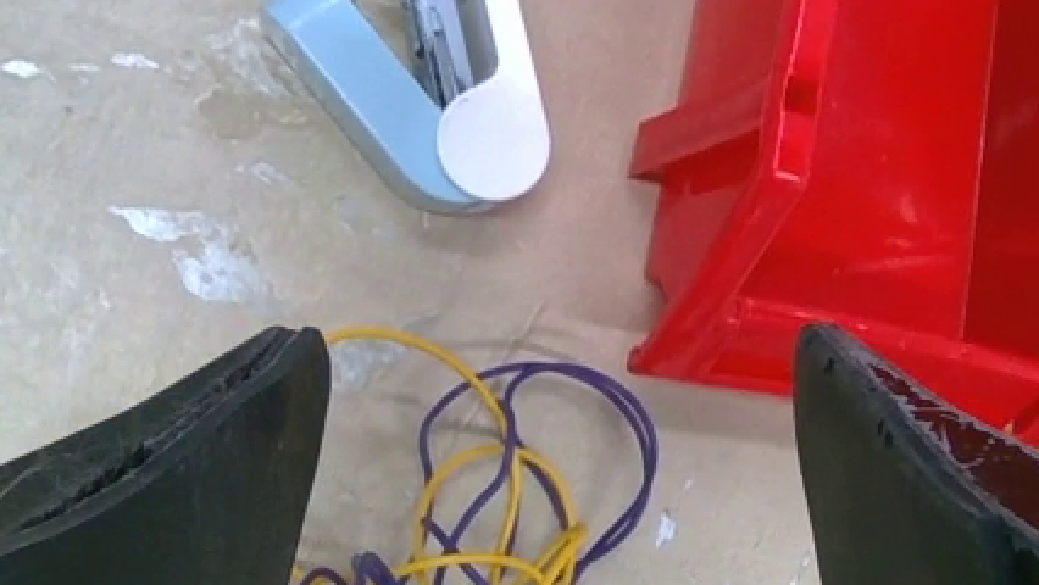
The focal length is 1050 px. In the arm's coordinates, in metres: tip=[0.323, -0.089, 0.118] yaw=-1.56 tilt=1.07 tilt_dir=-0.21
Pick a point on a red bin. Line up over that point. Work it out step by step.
Red bin: at (935, 157)
Going straight down, the gripper lands at: (409, 363)
Offset right in the image: about 0.151 m
Offset up in the image: about 0.060 m
Image right, in the arm's axes = (cos(yaw), sin(yaw)) = (cos(-1.56), sin(-1.56)) = (0.011, -1.000)
Image up, in the arm's axes = (-sin(yaw), cos(yaw)) = (1.000, 0.011)
Move = offset right * image right + offset up * image up = 0.151 * (0.011, -1.000) + 0.060 * (1.000, 0.011) = (0.062, -0.150) m
Goal = tip + move = (0.323, -0.089) + (0.062, -0.150) = (0.385, -0.239) m
Length of the move = sqrt(0.062^2 + (-0.150)^2) = 0.162 m
Lined up before moving (within 0.02 m)? 0.162 >= 0.02, so no
